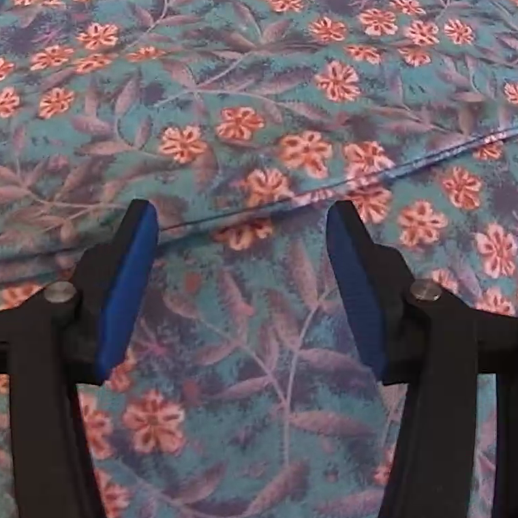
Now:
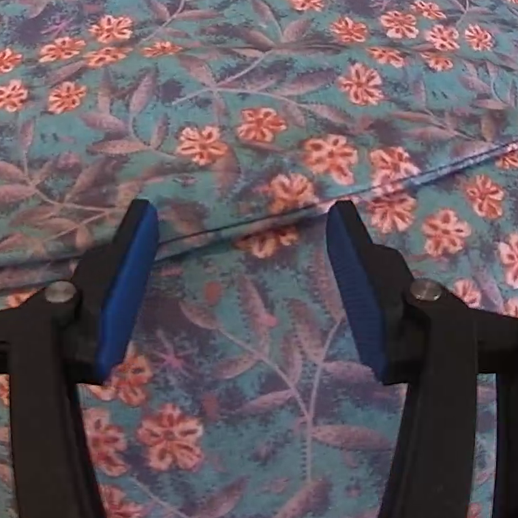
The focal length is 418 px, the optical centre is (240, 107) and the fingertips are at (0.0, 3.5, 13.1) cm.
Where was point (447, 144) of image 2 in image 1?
[422, 137]
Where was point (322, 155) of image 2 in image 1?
[297, 151]
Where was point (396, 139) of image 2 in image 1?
[371, 133]
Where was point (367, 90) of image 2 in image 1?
[343, 87]
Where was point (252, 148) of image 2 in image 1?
[230, 145]
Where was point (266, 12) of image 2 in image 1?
[247, 15]
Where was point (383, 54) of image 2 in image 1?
[360, 51]
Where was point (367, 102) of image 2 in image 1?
[344, 99]
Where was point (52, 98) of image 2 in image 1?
[42, 104]
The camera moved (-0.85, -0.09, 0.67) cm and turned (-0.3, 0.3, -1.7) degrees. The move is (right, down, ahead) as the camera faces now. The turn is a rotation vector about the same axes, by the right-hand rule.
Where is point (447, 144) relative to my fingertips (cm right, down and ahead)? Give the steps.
Same point in image 1: (422, 137)
Lens distortion: too large to triangulate
Depth ≈ 14.4 cm
Right of the camera ≈ 7.8 cm
Down from the camera ≈ 1.4 cm
Offset = (right, down, depth) − fingertips = (7.8, 1.4, 14.4) − (0.0, 3.5, 13.1) = (7.8, -2.1, 1.3) cm
Would closing now pinch that exact spot? no
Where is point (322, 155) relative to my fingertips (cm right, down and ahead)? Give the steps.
Same point in image 1: (297, 151)
Lens distortion: small
With the camera's turn undone = (297, 151) rotated by (0.3, -0.3, 1.7) degrees = (293, 150)
Shift in x = 293 − 322 = -29 px
Pixels from centre = 293 − 240 = 53 px
Depth = (focal length × move right − pixels from centre × move ahead) ÷ shift = (418 × (-0.85) − 53 × 0.67) ÷ (-29) = (-355.3 − 35.51) ÷ (-29) = -390.81 ÷ (-29) = 13.5 cm
Right of the camera = (x − centre x) × depth ÷ focal length = (322 − 240) × 13.5 ÷ 418 = 2.6 cm
Down from the camera = (y − centre y) × depth ÷ focal length = (155 − 107) × 13.5 ÷ 418 = 1.6 cm
Offset = (right, down, depth) − fingertips = (2.6, 1.6, 13.5) − (0.0, 3.5, 13.1) = (2.6, -1.9, 0.4) cm
Would closing now pinch that exact spot? maybe
